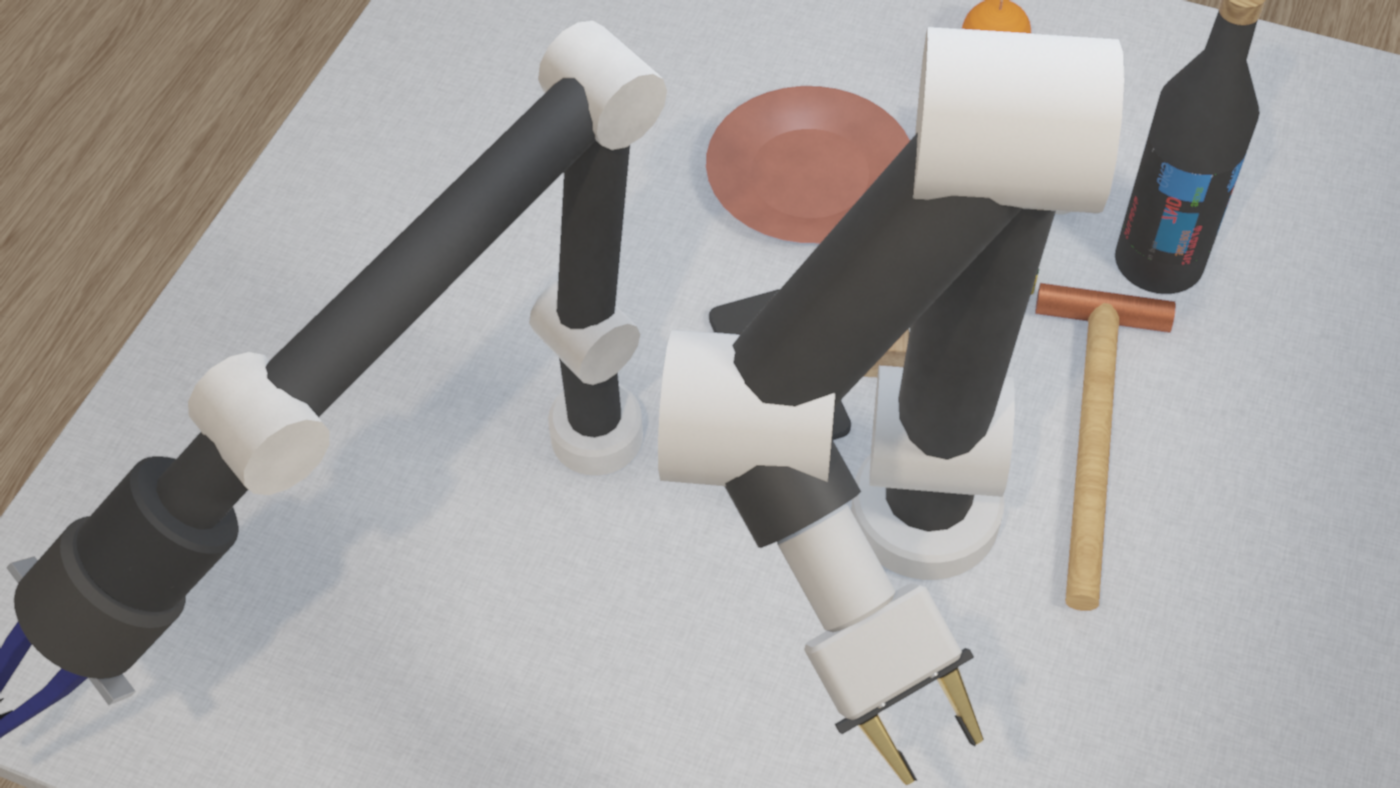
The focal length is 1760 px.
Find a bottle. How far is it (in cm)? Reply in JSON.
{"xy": [1192, 159], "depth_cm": 133.5}
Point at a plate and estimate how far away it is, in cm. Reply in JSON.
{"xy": [800, 159], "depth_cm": 155.5}
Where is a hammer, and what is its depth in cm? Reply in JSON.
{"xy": [1096, 417], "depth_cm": 137.1}
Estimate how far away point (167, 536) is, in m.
0.990
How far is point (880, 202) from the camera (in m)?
0.898
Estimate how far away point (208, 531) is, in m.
1.015
